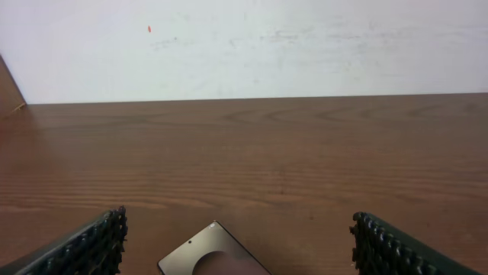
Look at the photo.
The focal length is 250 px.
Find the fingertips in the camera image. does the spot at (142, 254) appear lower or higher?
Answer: In the camera image, the spot at (142, 254) appears lower than the fingertips.
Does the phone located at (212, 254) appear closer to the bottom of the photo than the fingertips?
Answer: Yes.
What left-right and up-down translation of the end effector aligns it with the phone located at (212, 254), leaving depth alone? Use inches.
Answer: Slide 1.3in left and 5.7in down.
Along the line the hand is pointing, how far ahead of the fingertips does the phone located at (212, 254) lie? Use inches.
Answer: Something like 4.0in.
